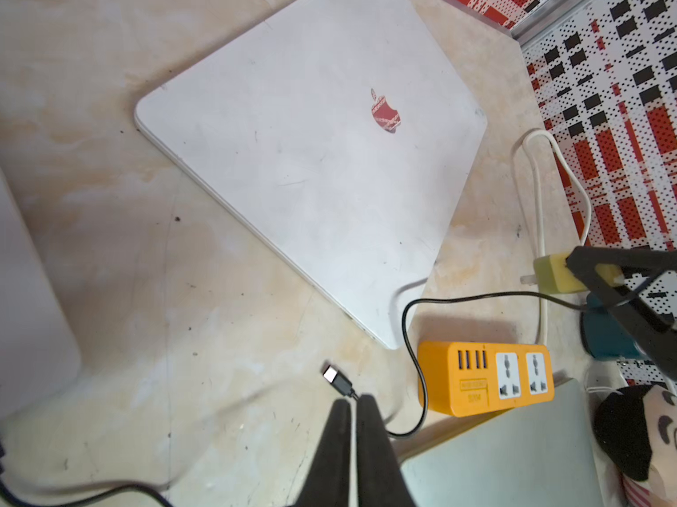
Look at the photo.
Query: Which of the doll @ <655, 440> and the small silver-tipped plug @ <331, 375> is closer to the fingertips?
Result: small silver-tipped plug
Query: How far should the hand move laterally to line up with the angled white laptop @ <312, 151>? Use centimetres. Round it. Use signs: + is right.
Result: -3
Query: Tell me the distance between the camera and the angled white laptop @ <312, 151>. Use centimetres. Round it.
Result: 21
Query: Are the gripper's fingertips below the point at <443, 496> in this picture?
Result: no
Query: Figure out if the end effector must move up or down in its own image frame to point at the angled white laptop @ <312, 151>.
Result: up
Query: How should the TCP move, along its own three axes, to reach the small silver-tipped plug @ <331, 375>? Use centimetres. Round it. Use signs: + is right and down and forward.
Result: [-1, 7, 8]
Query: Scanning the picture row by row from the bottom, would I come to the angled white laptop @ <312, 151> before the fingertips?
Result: no
